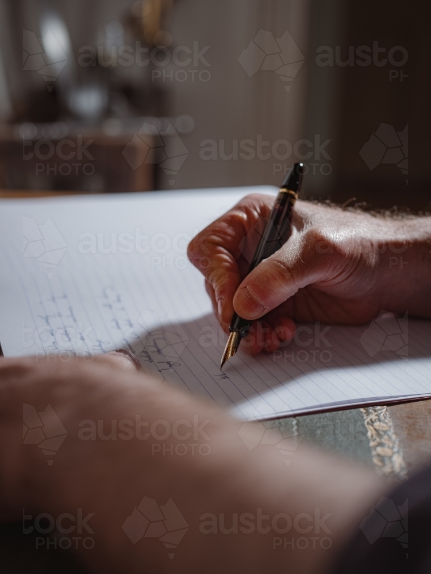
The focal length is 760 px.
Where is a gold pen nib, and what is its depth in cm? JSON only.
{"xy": [230, 347], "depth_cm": 41.4}
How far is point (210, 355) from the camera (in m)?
0.421
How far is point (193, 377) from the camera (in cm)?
39.7
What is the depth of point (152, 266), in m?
0.541
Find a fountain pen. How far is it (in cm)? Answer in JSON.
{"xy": [268, 247], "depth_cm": 44.9}
